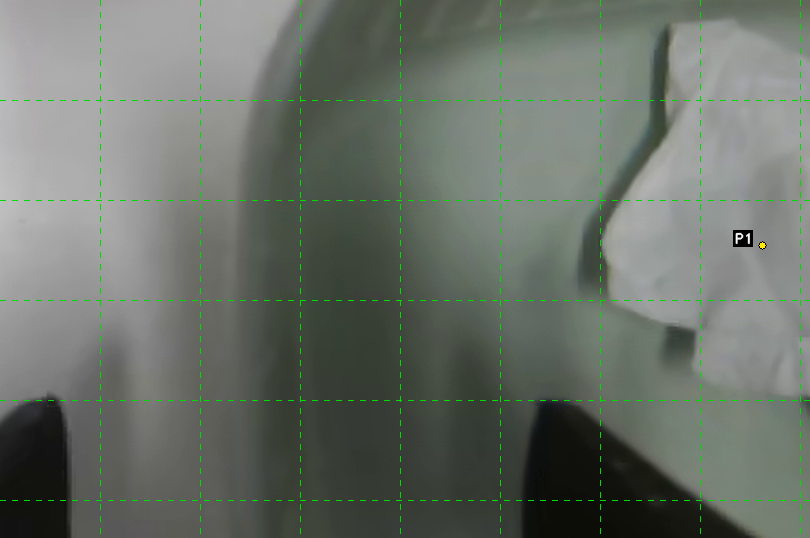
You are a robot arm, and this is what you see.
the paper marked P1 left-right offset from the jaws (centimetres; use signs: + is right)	7.7
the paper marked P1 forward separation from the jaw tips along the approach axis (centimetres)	3.7
